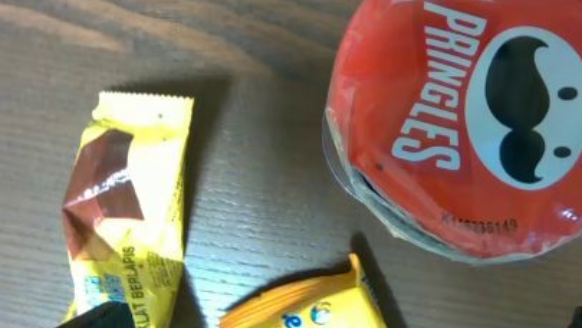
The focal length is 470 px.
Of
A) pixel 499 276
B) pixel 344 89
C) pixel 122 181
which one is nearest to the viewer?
pixel 344 89

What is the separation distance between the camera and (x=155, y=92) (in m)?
0.198

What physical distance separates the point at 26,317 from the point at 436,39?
7.62 inches

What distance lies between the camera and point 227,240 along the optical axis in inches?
7.75

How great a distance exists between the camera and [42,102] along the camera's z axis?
20.1cm

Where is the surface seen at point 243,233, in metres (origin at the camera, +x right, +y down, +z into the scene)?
(-0.019, 0.029, 0.197)

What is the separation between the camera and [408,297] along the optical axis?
0.635ft

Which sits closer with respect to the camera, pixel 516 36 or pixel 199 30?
pixel 516 36

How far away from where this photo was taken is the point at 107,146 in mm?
176

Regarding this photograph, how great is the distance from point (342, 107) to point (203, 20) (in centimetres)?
12.3

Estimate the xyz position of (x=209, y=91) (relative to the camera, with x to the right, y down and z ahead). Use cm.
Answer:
(-3.3, -3.0, 19.7)

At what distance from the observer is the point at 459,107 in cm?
9.7

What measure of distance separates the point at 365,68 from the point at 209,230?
0.405 feet

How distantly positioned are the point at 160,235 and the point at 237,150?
4.5 cm

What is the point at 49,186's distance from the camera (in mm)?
201

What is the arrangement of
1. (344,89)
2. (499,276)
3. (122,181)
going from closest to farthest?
(344,89) → (122,181) → (499,276)

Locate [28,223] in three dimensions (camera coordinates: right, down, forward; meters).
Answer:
(-0.105, 0.024, 0.201)

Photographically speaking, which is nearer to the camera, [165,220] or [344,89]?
[344,89]

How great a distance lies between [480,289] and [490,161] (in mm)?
117

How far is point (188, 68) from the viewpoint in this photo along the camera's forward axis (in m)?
0.198

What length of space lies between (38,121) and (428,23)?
0.551 feet

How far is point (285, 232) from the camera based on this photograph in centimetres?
19.6
